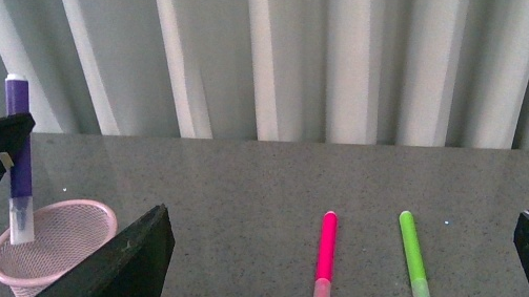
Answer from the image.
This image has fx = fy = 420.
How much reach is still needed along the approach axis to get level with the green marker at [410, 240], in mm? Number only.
249
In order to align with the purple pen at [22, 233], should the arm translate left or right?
left
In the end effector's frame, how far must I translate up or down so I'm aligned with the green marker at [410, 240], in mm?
down by 260
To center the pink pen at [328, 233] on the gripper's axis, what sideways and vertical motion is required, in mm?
right by 20, down by 261
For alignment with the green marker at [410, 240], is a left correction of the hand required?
no
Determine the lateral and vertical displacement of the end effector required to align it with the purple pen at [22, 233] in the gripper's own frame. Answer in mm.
left by 235, down by 174
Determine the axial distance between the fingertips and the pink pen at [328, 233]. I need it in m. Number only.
0.261
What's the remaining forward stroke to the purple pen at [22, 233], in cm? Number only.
17.0
